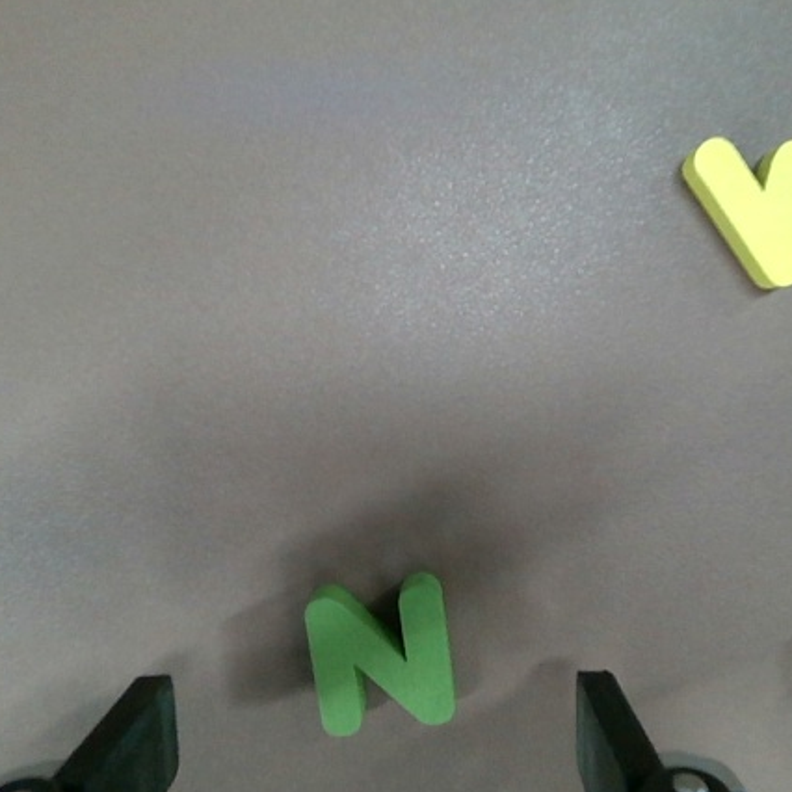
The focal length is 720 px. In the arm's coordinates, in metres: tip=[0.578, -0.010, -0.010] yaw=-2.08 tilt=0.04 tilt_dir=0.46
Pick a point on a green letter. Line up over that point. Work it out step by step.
Green letter: at (352, 647)
Spot straight below the gripper: (376, 688)
Error right in the image ≈ -0.004 m
Error up in the image ≈ 0.014 m
Image right, in the arm's axes = (cos(yaw), sin(yaw)) = (cos(-2.08), sin(-2.08)) = (-0.487, -0.873)
Image up, in the arm's axes = (-sin(yaw), cos(yaw)) = (0.873, -0.487)
Move = error right × image right + error up × image up = -0.004 × (-0.487, -0.873) + 0.014 × (0.873, -0.487) = (0.014, -0.003) m
Target = tip + move = (0.578, -0.010) + (0.014, -0.003) = (0.592, -0.013) m
Distance to move = √(0.014² + (-0.003)²) = 0.014 m
Lined up already (within 0.02 m)? 0.014 < 0.02, so yes
